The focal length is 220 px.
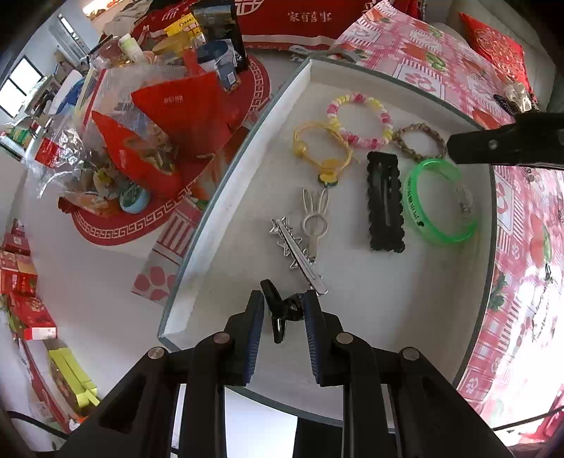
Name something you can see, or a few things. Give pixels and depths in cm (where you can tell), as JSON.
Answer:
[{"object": "shallow white tray", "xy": [225, 196], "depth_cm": 14.7}, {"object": "star clip", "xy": [299, 255], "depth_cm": 14.9}, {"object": "green bangle", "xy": [439, 201]}, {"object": "pink-yellow bead bracelet", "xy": [359, 120]}, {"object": "yellow hair tie", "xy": [320, 152]}, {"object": "rabbit clip", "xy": [314, 219], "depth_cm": 15.8}]

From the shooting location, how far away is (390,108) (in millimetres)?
179

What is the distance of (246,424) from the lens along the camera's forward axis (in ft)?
0.983

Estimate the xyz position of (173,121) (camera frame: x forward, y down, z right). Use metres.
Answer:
(0.302, -0.208, -0.193)

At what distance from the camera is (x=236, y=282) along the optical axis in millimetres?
155

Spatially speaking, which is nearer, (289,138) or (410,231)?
(410,231)

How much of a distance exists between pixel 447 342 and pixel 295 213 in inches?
6.60

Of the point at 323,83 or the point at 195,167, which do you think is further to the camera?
the point at 195,167

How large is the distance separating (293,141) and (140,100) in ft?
1.006

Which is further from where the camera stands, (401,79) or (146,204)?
(146,204)

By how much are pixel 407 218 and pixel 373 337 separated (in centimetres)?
9.5

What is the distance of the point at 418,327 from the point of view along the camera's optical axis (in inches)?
5.28

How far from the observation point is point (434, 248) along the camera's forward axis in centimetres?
14.6

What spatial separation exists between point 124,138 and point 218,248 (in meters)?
0.305

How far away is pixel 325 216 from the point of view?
15.8 cm

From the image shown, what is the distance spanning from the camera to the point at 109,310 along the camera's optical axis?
38.5cm

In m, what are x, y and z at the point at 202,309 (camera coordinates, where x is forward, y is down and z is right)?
(0.153, 0.052, -0.063)

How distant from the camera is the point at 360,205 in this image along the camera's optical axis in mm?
158
